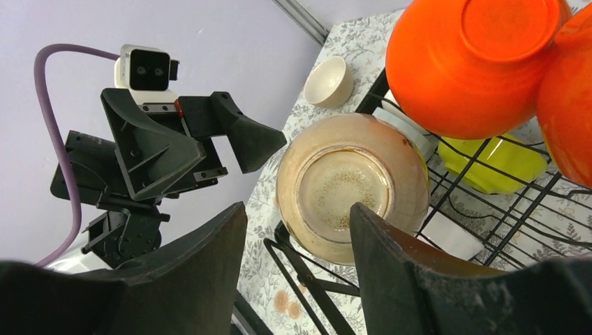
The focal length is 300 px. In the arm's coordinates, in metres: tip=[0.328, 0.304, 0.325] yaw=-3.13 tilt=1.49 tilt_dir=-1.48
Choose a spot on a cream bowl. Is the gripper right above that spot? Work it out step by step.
Cream bowl: at (352, 184)
Where the gripper would land: (496, 296)
Gap right in the picture ≈ 0.009 m (as if seen from straight overhead; perspective puts the point's pixel left of the landing spot)
Gap up in the picture ≈ 0.025 m
Picture right, in the arm's axes = (cos(yaw), sin(yaw)) = (cos(-3.13), sin(-3.13)) = (-1.000, -0.012)
Picture up, in the arm's axes = (-sin(yaw), cos(yaw)) = (0.012, -1.000)
Move = gap right × picture right + gap up × picture up = 0.009 × (-1.000, -0.012) + 0.025 × (0.012, -1.000) = (-0.009, -0.025) m
Goal = tip + move = (0.328, 0.304) + (-0.009, -0.025) = (0.319, 0.279) m
Length of the move = √((-0.009)² + (-0.025)²) = 0.027 m
Lined up (within 0.02 m)? 0.027 ≥ 0.02, so no
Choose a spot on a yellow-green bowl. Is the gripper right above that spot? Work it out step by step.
Yellow-green bowl: at (502, 155)
Where the gripper would land: (496, 296)
Gap right in the picture ≈ 0.069 m
Gap up in the picture ≈ 0.112 m
Picture right, in the arm's axes = (cos(yaw), sin(yaw)) = (cos(-3.13), sin(-3.13)) = (-1.000, -0.012)
Picture up, in the arm's axes = (-sin(yaw), cos(yaw)) = (0.012, -1.000)
Move = gap right × picture right + gap up × picture up = 0.069 × (-1.000, -0.012) + 0.112 × (0.012, -1.000) = (-0.068, -0.113) m
Goal = tip + move = (0.328, 0.304) + (-0.068, -0.113) = (0.260, 0.191) m
Length of the move = √((-0.068)² + (-0.113)²) = 0.132 m
Lined up (within 0.02 m)? 0.132 ≥ 0.02, so no
